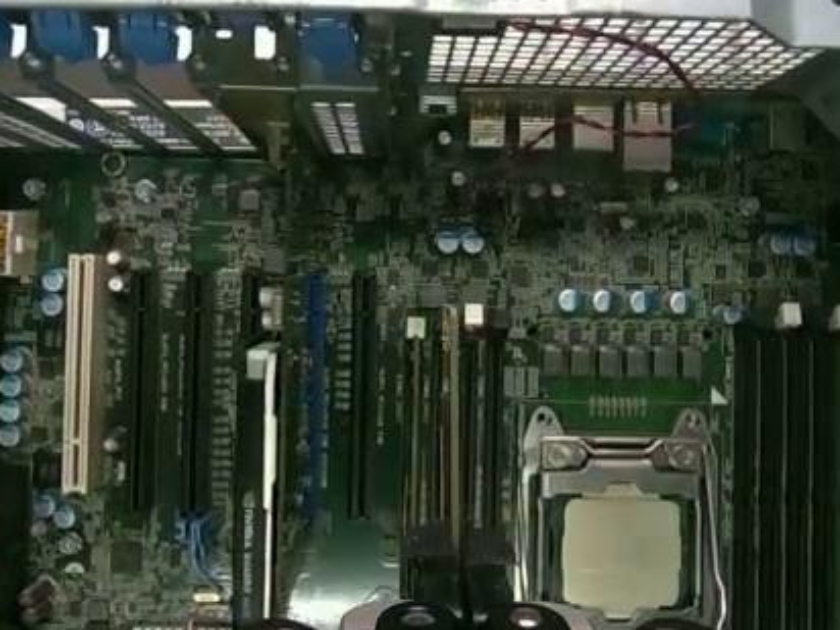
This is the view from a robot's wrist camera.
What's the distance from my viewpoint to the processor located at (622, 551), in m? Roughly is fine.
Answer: 0.29 metres
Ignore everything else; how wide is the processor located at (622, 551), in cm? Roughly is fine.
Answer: 4 centimetres
